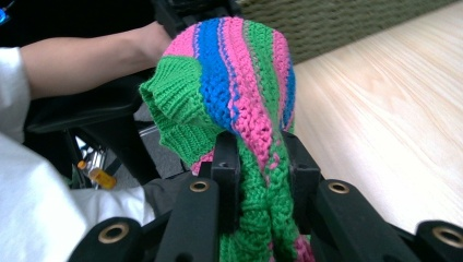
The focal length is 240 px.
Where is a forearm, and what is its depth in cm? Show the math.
Pixel: (82, 51)
Opposite edges: (94, 37), (101, 83)
Size in pixels = √((101 - 94)² + (83 - 37)²) = 47 px
Actual size ≈ 6.8 cm
Depth = focal length × actual size / size in pixels = 240 × 6.8 / 47 = 34.7 cm
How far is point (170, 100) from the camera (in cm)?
10.7
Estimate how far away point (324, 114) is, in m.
0.30
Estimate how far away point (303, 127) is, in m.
0.30
